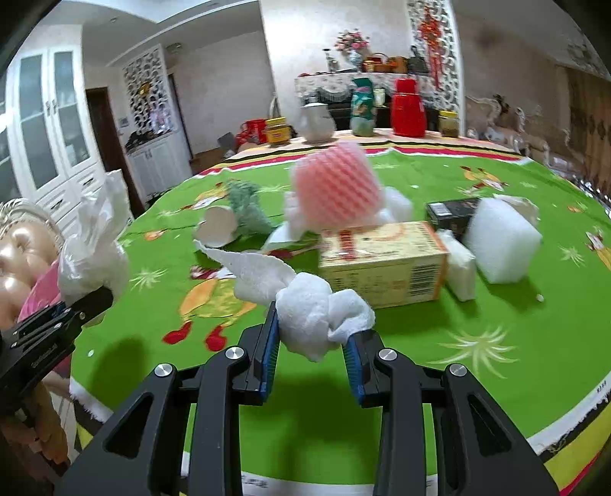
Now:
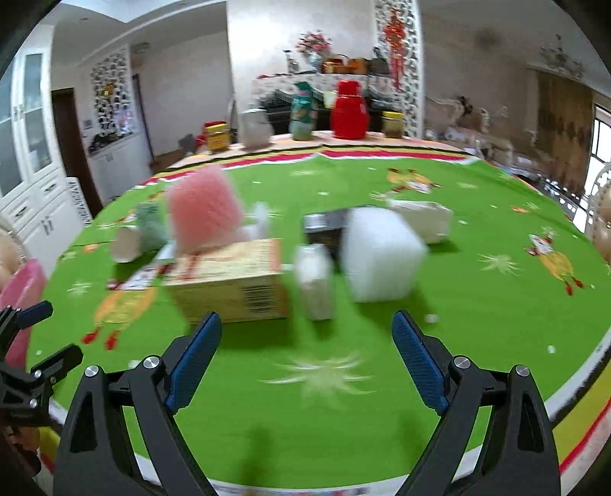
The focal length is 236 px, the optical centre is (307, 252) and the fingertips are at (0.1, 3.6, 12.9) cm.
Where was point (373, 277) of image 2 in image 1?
[506, 261]
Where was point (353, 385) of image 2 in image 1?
[505, 355]
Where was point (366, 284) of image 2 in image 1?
[500, 267]
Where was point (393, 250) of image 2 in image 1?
[521, 238]
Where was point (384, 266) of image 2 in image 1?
[514, 252]
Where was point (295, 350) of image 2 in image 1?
[453, 329]
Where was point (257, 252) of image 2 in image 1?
[414, 233]
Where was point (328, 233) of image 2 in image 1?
[456, 220]
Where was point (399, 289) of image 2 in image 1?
[519, 272]
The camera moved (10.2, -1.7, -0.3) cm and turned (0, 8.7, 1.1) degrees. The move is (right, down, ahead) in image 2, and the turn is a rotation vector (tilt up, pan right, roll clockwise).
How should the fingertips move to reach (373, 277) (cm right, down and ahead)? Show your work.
Same point in image 1: (506, 261)
Lens distortion: too large to triangulate
Depth: about 18.2 cm
Right of the camera: about 5.2 cm
Down from the camera: about 2.1 cm
From the fingertips = (right, down, depth) - fingertips = (5.2, 2.1, 18.2) - (0.1, 3.6, 12.9) = (5.1, -1.5, 5.3) cm
Between the fingers? no
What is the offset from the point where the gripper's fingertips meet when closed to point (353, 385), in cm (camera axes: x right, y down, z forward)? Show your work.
Same point in image 1: (505, 355)
Lens distortion: too large to triangulate
Depth: about 14.4 cm
Right of the camera: about 3.2 cm
Down from the camera: about 9.4 cm
From the fingertips = (right, down, depth) - fingertips = (3.2, 9.4, 14.4) - (0.1, 3.6, 12.9) = (3.1, 5.8, 1.5) cm
Between the fingers? no
